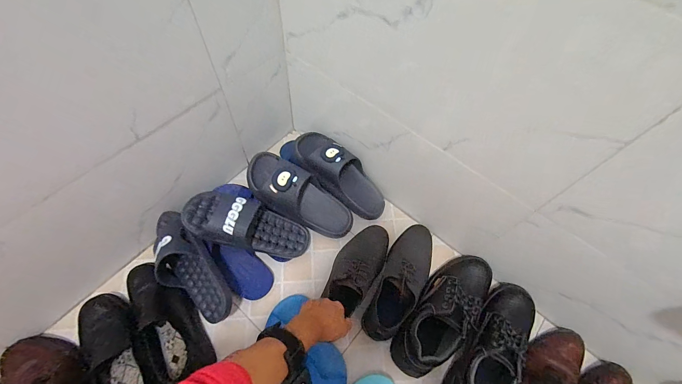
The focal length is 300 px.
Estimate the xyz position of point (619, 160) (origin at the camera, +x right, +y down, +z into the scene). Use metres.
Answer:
(0.471, -0.054, 0.514)

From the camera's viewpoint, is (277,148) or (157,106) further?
(277,148)

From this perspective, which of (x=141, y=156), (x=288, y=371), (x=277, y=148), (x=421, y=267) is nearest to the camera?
(x=288, y=371)

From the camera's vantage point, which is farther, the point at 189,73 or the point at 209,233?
the point at 209,233

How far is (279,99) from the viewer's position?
78.4 cm

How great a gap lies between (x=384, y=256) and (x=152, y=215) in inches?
21.66

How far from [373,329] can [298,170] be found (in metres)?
0.370

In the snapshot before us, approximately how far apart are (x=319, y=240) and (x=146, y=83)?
1.580 ft

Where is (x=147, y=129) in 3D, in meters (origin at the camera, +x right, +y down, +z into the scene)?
(-0.353, -0.114, 0.554)

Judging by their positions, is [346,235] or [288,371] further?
[346,235]

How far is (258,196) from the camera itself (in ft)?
2.347

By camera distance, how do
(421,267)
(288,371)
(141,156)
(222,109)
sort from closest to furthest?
(288,371) → (141,156) → (222,109) → (421,267)

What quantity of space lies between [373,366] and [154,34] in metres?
0.740

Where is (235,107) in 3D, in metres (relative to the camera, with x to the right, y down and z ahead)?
(-0.234, -0.189, 0.678)

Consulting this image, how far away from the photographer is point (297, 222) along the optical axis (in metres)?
0.735

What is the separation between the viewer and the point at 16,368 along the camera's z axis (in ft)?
1.961

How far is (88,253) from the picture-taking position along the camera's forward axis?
63.5 cm

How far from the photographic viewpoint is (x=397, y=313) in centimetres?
60.6

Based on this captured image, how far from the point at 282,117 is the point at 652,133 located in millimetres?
757

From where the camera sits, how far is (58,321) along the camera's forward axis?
67.3cm

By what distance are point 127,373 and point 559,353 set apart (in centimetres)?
88.3

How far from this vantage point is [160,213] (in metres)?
0.709

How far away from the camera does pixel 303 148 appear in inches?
29.58
